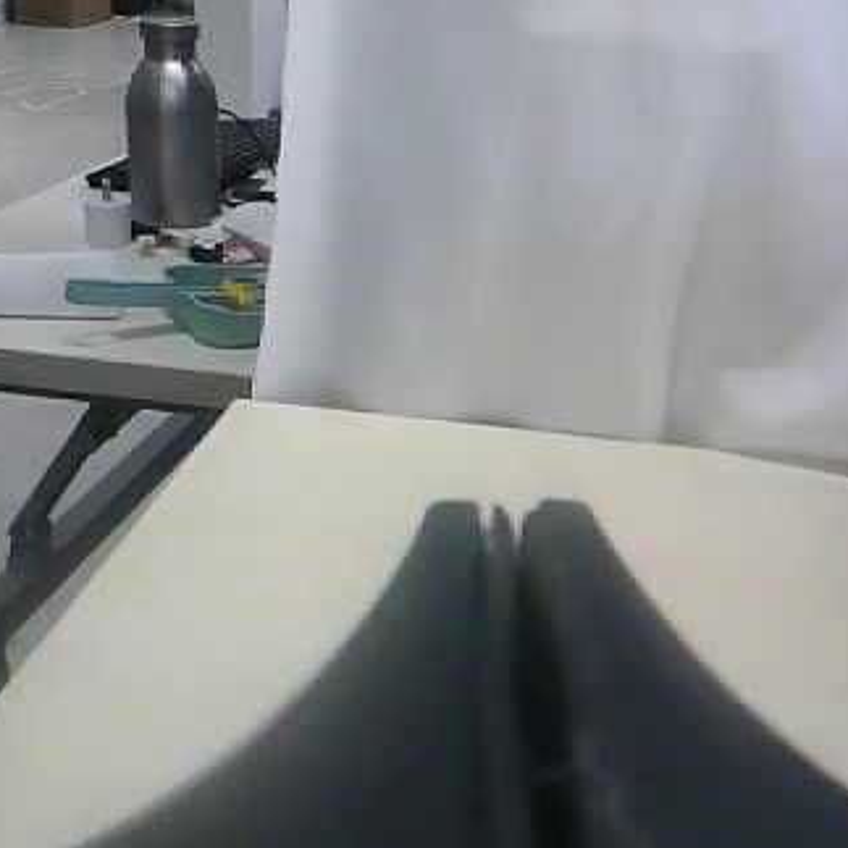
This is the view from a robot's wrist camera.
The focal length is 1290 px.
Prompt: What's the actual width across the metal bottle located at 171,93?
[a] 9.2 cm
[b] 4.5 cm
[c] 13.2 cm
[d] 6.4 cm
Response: d

